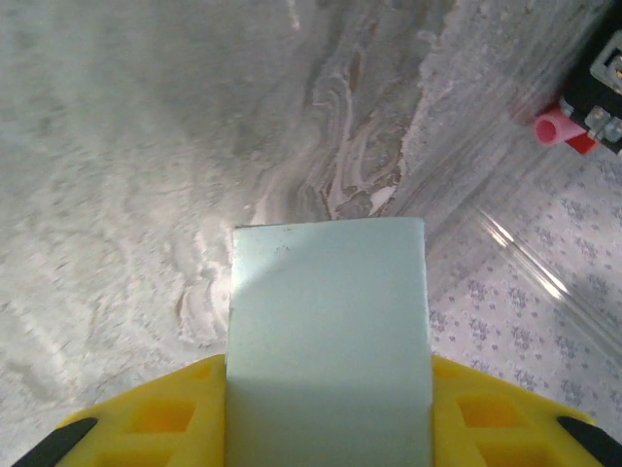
Quick one: depth of the spot at pixel [414, 319], in centimeters?
7.3

More than 20 cm between the camera and the spot at pixel [159, 169]?
No

Find the distance between the spot at pixel [128, 64] and the camera. Answer in centimeters.
7.5

Is the spot at pixel [379, 363] at a shallower depth than the spot at pixel [554, 364]?
Yes

how far between the spot at pixel [36, 386] and the spot at pixel [379, 363]
Answer in centimeters.
14.3

which of the spot at pixel [51, 247] and the spot at pixel [36, 386] does the camera see from farther away
spot at pixel [36, 386]

